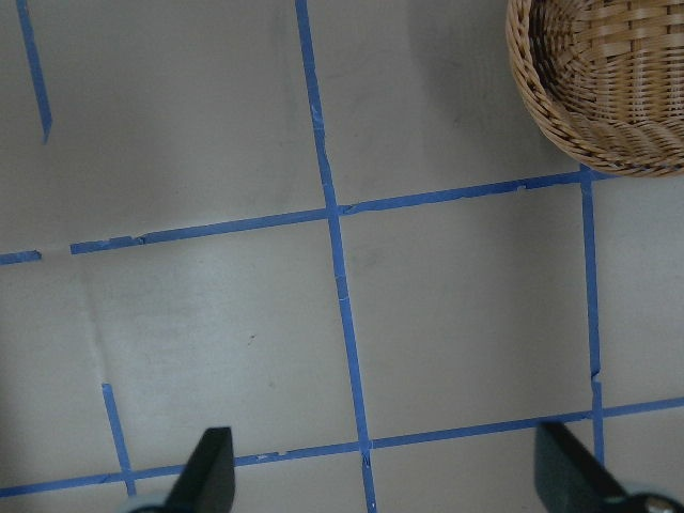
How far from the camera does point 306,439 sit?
500mm

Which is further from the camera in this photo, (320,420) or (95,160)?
(320,420)

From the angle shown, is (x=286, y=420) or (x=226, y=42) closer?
(x=226, y=42)

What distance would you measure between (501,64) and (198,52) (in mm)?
266

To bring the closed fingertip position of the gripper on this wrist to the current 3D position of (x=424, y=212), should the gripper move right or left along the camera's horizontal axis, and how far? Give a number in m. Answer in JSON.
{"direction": "right", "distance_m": 0.063}

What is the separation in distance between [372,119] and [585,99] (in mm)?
186

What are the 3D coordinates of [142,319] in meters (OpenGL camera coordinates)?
(-0.194, -0.060, -0.477)

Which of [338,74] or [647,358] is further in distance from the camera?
[647,358]

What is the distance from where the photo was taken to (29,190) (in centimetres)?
45.6

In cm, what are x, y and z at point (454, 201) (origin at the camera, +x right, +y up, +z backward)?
(10.2, 5.1, -45.8)

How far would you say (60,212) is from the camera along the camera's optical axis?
0.459m

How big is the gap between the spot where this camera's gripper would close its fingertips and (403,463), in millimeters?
380

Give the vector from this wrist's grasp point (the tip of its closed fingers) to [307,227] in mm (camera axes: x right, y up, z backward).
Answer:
(-46, 85, -301)

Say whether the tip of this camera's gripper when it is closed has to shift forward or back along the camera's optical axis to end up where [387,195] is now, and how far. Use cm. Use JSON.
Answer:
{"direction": "forward", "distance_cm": 29.6}

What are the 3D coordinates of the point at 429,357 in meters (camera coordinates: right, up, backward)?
(0.083, -0.098, -0.484)

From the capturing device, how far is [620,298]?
475 millimetres

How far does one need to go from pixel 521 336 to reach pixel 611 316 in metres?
0.089

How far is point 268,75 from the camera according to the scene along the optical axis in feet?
1.436

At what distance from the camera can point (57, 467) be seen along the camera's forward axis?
19.94 inches

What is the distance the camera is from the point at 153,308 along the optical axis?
0.475 metres

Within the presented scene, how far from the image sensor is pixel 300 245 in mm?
464

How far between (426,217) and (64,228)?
0.337 meters

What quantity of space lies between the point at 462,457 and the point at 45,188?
478mm

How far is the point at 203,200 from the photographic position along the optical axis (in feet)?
1.499

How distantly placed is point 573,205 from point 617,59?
0.129 meters
